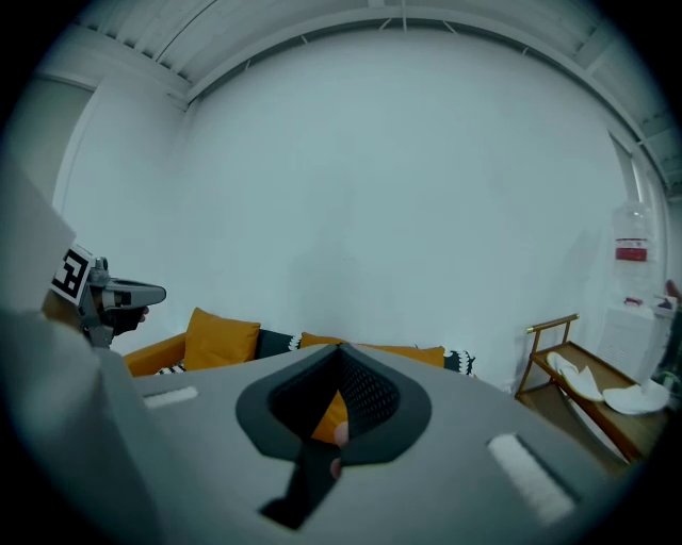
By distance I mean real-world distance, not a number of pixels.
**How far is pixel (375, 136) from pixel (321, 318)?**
My estimate is 32.0 inches.

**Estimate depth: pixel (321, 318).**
Estimated at 26.2 inches.

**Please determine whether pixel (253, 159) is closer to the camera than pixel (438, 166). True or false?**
False.

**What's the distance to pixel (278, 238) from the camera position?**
I'd say 27.3 inches.

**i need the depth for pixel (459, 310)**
20.9 inches, roughly.

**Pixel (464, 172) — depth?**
Roughly 19.2 inches from the viewpoint.

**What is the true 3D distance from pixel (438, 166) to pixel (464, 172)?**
Around 4.3 inches.

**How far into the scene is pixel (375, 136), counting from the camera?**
Approximately 22.1 inches.

